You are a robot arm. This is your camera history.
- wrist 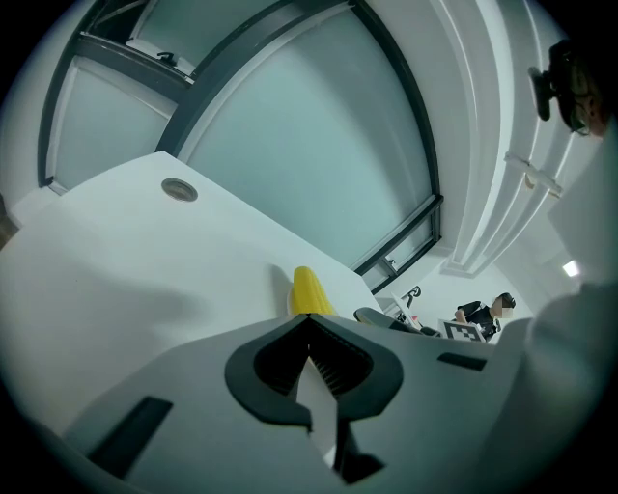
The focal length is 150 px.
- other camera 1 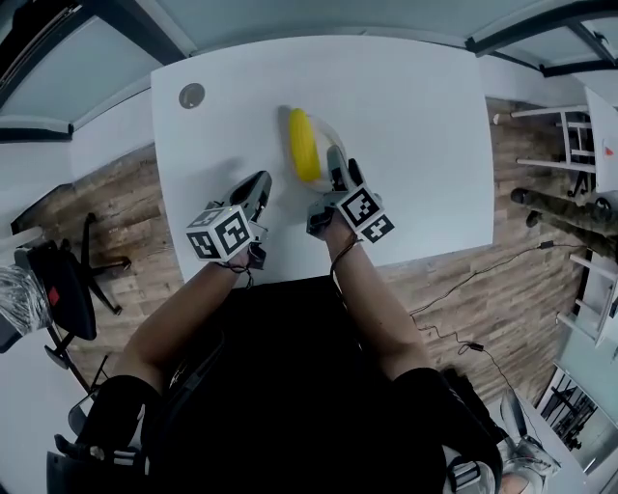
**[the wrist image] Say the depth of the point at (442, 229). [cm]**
136.4 centimetres

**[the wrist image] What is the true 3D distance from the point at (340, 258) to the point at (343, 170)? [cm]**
72.6 centimetres

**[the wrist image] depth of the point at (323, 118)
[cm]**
49.3 centimetres

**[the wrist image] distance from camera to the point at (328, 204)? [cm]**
80.2 centimetres

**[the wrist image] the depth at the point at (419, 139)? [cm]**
65.1 centimetres

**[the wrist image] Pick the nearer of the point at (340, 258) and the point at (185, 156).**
The point at (185, 156)

